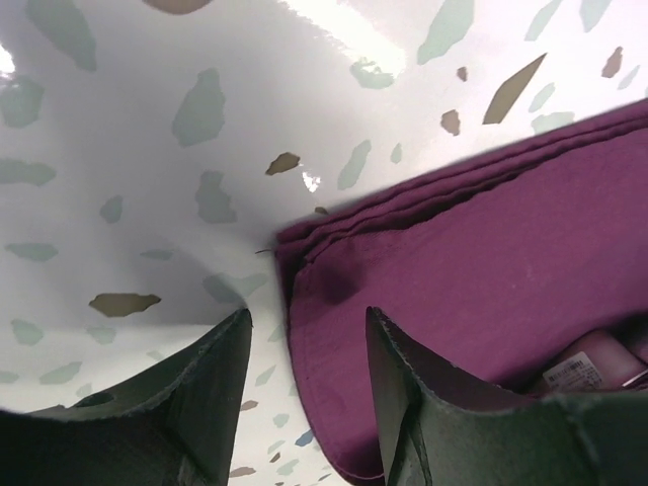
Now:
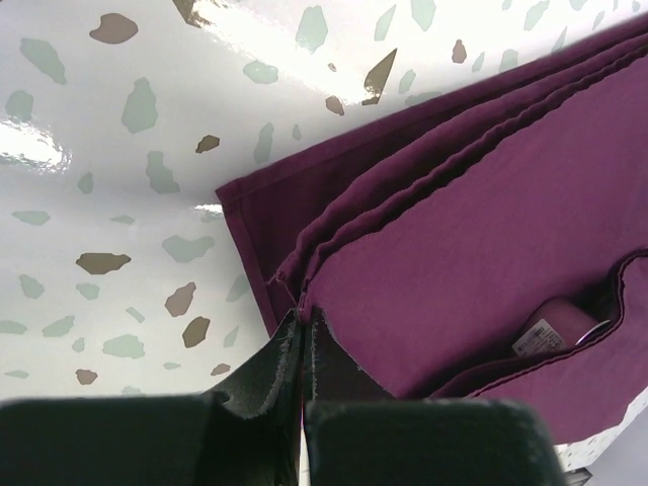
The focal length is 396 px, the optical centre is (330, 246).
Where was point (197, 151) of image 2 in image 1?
[268, 173]
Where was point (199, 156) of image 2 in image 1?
[269, 179]
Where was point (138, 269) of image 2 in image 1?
[167, 311]
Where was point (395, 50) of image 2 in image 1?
[543, 55]
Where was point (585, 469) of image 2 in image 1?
hidden
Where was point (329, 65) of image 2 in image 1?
[460, 69]
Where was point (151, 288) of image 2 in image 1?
[181, 330]
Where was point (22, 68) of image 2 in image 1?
[28, 41]
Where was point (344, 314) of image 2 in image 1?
hidden
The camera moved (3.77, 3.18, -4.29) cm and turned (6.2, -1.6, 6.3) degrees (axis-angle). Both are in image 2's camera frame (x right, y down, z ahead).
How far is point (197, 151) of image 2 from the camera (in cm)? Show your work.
In image 1: (268, 173)
Lens distortion: small
Corrected for the turn = (268, 173) rotated by (-6.2, 1.6, -6.3) degrees = (275, 223)
Parallax in x = 275 - 197 = 78 px
Pixels from centre = 275 - 330 = -55 px
Depth = (focal length · move right - pixels from centre · move ahead) / parallax = (396 · 3.77 - (-55) · (-4.29)) / 78 = (1492.92 - 235.95) / 78 = 1256.97 / 78 = 16.1 cm
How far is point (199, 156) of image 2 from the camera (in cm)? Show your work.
In image 1: (269, 179)
Lens distortion: small
Corrected for the turn = (269, 179) rotated by (-6.2, 1.6, -6.3) degrees = (276, 229)
Parallax in x = 276 - 199 = 77 px
Pixels from centre = 276 - 330 = -54 px
Depth = (focal length · move right - pixels from centre · move ahead) / parallax = (396 · 3.77 - (-54) · (-4.29)) / 77 = (1492.92 - 231.66) / 77 = 1261.26 / 77 = 16.4 cm
